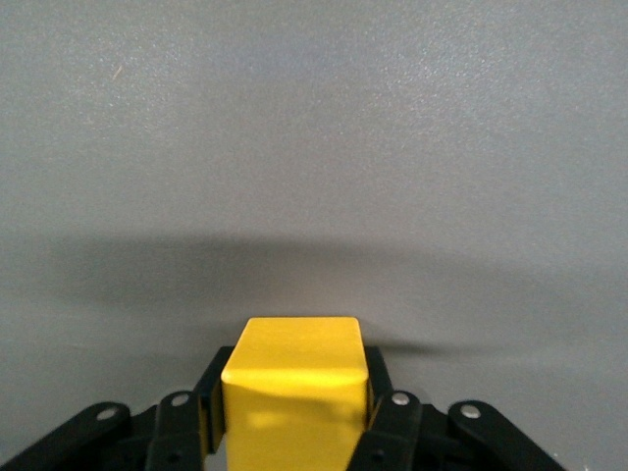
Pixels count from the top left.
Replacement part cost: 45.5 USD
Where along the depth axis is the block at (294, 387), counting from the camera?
12.5 centimetres.
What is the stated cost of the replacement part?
45.5 USD
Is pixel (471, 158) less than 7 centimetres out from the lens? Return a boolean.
False
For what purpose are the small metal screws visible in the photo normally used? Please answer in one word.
Fastening
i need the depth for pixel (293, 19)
15.5 centimetres.
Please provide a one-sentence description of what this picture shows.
The picture shows a bright yellow block between the black jaws of a gripper, in front of a plain grey surface with soft shadows.
